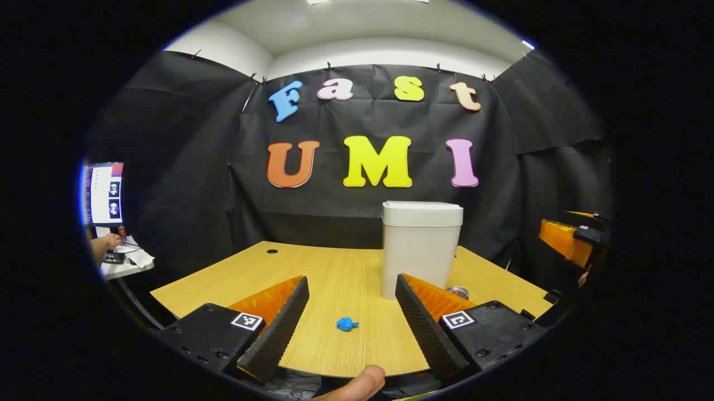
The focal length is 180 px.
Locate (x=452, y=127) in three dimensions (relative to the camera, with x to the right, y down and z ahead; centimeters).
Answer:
(54.9, -48.9, 81.0)

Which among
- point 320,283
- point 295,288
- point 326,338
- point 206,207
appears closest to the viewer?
point 295,288

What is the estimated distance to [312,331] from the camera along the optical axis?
26.8 centimetres

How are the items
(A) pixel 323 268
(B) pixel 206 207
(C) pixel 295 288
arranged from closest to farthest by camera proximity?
1. (C) pixel 295 288
2. (A) pixel 323 268
3. (B) pixel 206 207

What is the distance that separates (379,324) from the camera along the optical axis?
30.4 cm

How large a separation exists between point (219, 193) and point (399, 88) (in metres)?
1.239

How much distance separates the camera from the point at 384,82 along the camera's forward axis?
0.846m

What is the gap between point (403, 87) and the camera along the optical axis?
2.741 ft

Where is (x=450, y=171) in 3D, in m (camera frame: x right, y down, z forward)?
(0.494, -0.190, 0.812)

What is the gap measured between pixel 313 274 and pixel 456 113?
46.08 inches

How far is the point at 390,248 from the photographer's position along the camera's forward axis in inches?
14.95

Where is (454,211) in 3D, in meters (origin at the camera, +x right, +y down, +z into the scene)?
(0.222, 0.019, 0.351)

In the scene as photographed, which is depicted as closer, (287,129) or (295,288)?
(295,288)

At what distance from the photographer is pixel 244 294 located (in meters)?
0.349

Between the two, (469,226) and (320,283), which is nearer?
(320,283)

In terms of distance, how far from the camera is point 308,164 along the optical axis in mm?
850

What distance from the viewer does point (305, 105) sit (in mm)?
859

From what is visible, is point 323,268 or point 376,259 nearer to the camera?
point 323,268

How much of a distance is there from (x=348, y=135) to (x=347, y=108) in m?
0.203

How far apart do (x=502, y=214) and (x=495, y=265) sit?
1.059 feet

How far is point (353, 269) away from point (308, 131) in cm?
79.3

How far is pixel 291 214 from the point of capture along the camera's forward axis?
835 mm

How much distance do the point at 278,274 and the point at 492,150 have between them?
4.002 ft
